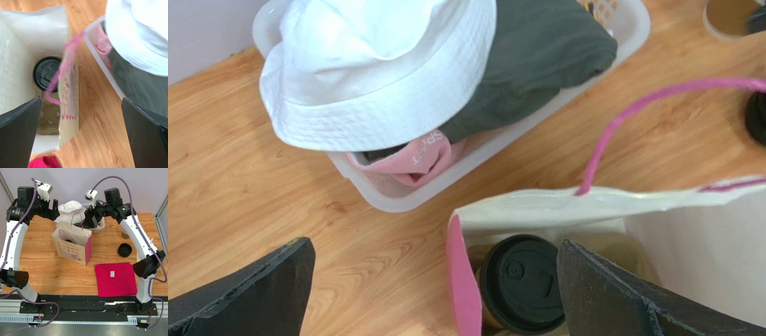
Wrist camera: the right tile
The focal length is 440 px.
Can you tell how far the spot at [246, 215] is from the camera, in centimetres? It's roughly 49.3 centimetres from the lens.
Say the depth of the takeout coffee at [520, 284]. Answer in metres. 0.375 metres, roughly.
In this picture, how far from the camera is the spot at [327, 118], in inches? Somewhere near 14.7 inches.
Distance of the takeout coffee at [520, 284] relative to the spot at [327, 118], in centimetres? About 22.2 centimetres, straight-line.
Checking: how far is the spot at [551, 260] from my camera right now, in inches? About 15.4 inches from the camera.
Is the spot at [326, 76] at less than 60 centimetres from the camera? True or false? True
